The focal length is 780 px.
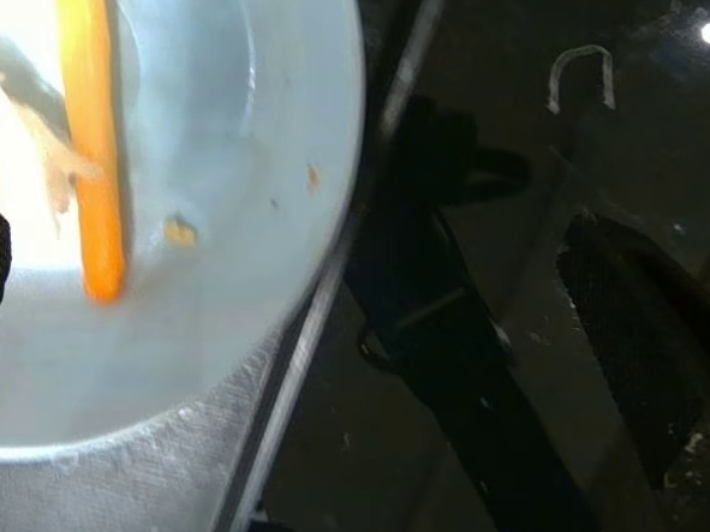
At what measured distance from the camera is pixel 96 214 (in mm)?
154

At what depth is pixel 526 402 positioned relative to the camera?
0.634ft

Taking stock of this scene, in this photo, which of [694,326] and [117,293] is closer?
[694,326]

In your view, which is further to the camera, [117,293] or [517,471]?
[517,471]

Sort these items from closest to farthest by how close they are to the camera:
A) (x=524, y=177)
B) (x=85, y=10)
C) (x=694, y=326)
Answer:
(x=694, y=326)
(x=85, y=10)
(x=524, y=177)

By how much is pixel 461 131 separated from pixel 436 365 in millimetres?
55

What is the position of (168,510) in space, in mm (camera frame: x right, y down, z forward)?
(-46, 60, 186)

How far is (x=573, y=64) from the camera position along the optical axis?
170 mm

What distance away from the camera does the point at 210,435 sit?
0.181 m

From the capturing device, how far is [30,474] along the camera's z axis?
18.0 cm

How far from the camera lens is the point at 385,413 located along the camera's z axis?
7.51 inches

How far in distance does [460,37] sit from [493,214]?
3.9cm

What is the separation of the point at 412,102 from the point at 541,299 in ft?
0.178

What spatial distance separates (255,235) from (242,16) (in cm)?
4.4

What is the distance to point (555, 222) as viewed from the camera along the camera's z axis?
0.180m

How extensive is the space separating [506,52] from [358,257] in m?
0.053

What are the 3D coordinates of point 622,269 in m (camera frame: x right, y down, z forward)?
(0.034, 0.000, 0.109)

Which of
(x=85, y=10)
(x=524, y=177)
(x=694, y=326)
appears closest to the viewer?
(x=694, y=326)

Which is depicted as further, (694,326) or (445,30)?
(445,30)

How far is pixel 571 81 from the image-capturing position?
6.75 inches

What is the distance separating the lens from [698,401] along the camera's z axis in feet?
0.305

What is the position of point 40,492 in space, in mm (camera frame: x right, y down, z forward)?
(-78, 56, 182)
